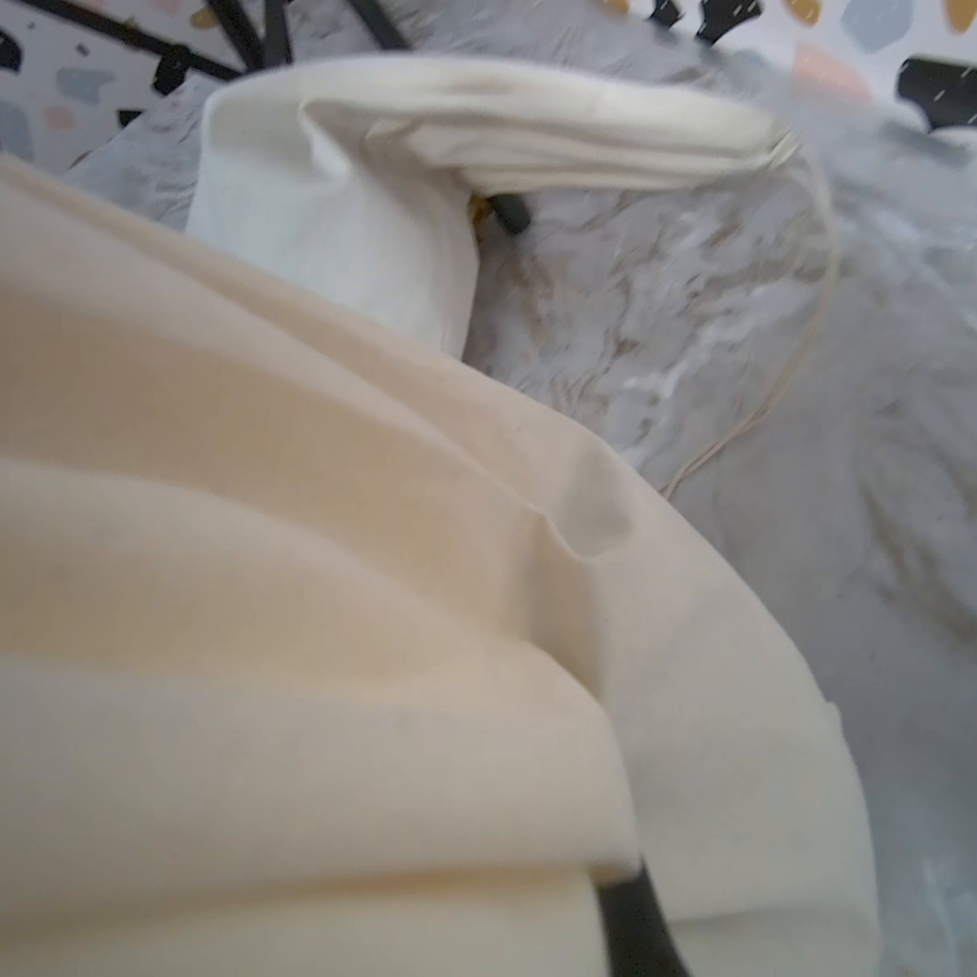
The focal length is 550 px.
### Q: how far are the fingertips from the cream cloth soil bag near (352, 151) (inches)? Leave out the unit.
8

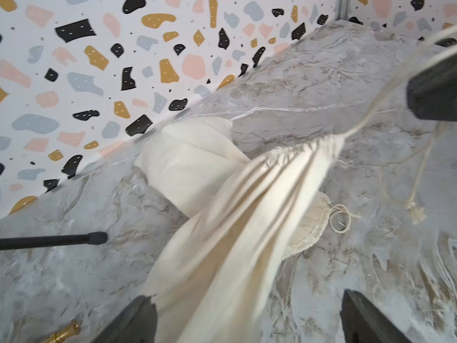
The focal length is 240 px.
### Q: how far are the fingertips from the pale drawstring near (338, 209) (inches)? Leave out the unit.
11

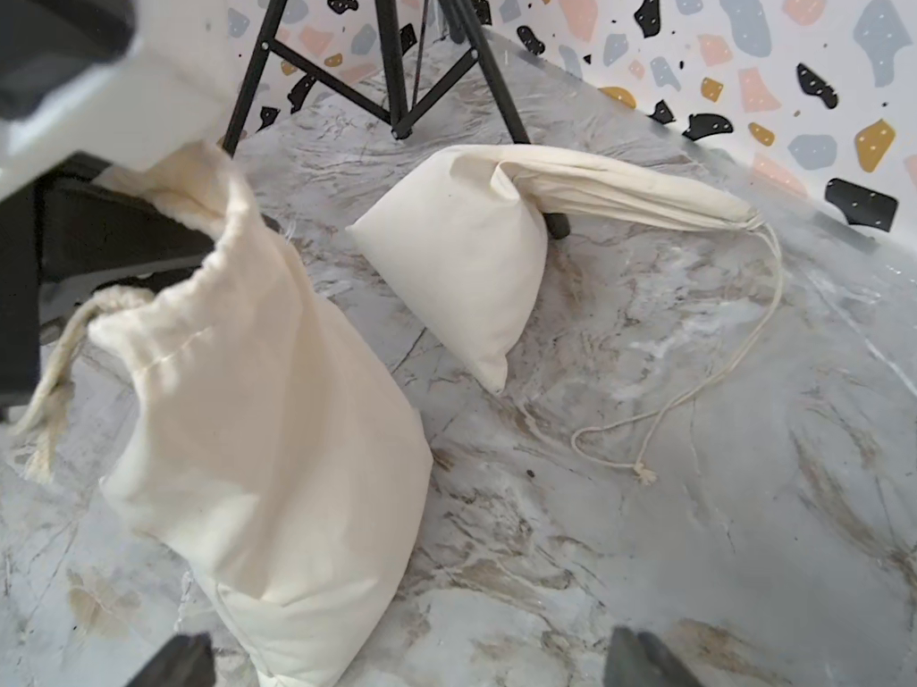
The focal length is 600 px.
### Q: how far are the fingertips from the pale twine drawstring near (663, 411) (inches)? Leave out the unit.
14

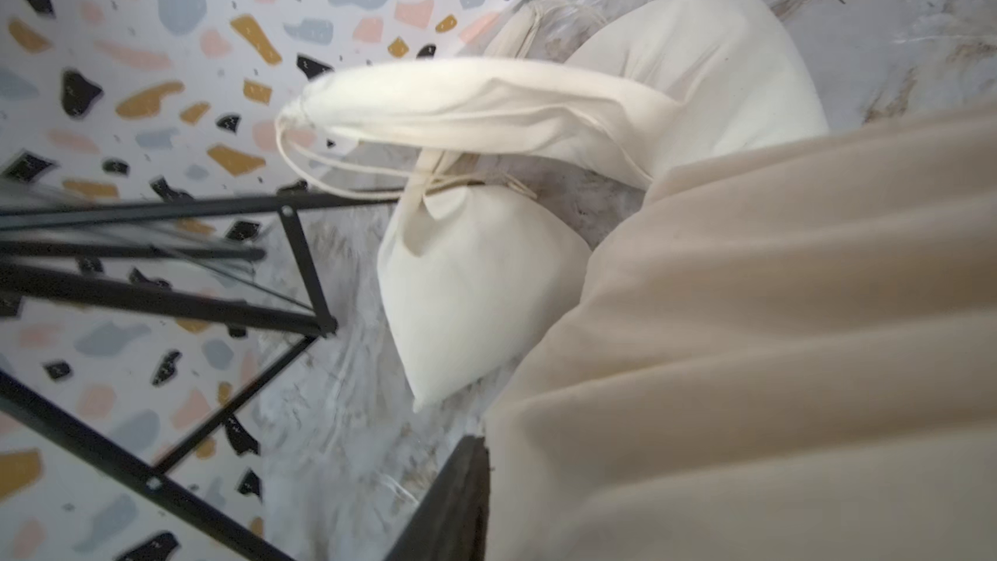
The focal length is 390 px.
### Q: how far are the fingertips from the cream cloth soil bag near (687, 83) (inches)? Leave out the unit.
7

